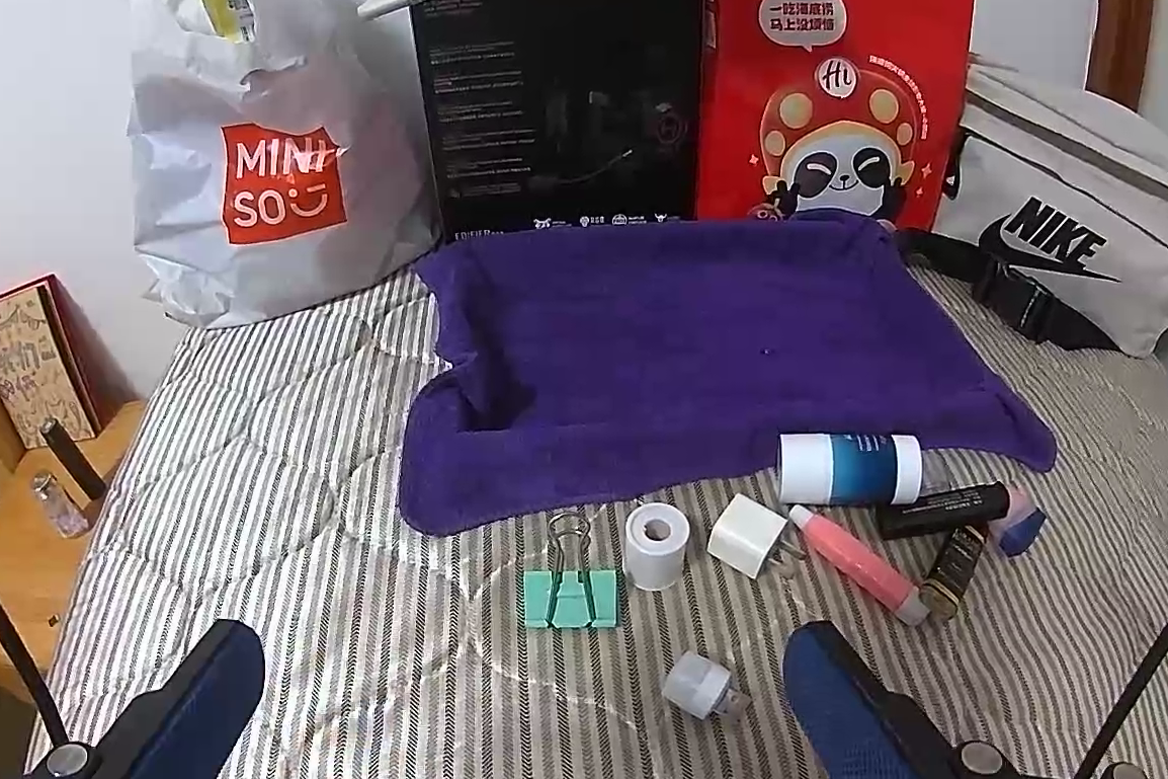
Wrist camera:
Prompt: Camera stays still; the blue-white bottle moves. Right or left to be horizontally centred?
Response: left

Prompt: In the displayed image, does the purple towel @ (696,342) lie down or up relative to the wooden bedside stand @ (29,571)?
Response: up

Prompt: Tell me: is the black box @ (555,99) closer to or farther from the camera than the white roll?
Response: farther

